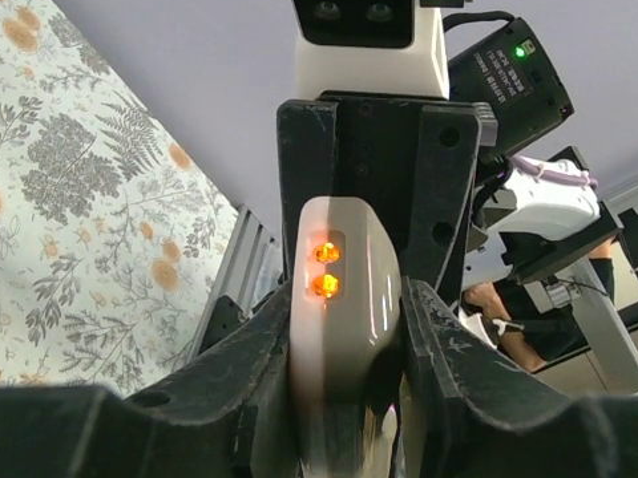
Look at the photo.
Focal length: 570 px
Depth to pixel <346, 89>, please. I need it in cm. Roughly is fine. approx. 22 centimeters
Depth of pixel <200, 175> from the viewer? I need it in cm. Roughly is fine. approx. 83 centimeters
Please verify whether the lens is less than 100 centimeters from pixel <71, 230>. yes
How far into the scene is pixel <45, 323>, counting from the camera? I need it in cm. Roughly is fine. approx. 49 centimeters
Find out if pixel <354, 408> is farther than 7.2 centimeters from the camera yes
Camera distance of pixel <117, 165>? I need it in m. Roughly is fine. approx. 0.68 meters
